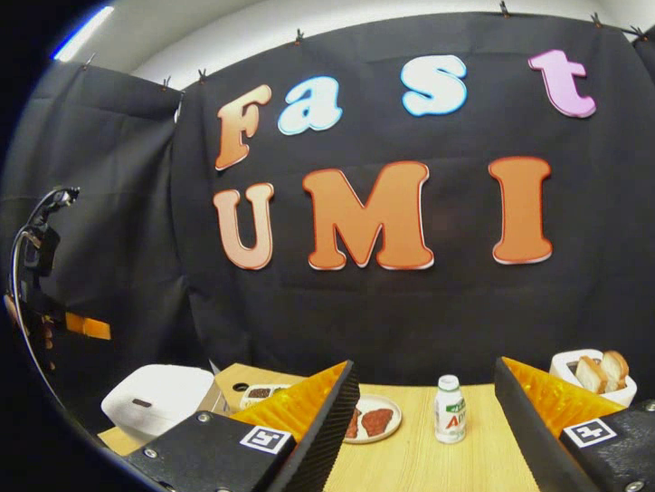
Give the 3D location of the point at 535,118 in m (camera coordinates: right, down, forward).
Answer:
(0.517, -0.393, 0.545)

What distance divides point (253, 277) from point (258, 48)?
43.27 inches

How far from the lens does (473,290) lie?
65.0cm

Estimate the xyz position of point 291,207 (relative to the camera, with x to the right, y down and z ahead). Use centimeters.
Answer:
(-11.0, -12.5, 85.7)

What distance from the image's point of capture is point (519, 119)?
1.854 feet

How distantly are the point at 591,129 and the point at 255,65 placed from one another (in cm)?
120.4

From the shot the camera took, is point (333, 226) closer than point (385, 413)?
No

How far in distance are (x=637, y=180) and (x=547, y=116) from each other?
33.8 centimetres

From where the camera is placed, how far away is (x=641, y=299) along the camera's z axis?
41.7cm

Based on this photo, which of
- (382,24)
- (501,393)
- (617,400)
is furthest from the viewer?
(382,24)

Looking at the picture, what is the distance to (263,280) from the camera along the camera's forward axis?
3.045 ft

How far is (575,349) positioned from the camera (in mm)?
523

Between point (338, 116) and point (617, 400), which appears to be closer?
point (617, 400)

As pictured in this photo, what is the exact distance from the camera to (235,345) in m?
1.023

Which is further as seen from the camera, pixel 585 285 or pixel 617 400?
pixel 585 285

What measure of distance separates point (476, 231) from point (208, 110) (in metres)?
1.148

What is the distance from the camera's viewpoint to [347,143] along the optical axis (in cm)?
77.6

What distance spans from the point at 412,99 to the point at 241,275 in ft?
2.720

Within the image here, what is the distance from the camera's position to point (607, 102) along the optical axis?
16.89 inches

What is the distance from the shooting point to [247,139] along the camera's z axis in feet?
3.053

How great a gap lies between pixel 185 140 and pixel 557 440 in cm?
131.1

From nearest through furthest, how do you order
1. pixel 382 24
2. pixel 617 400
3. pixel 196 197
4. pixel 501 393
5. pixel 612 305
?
pixel 501 393 < pixel 617 400 < pixel 612 305 < pixel 382 24 < pixel 196 197

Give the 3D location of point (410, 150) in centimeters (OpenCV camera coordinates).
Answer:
(20.6, -28.5, 70.1)
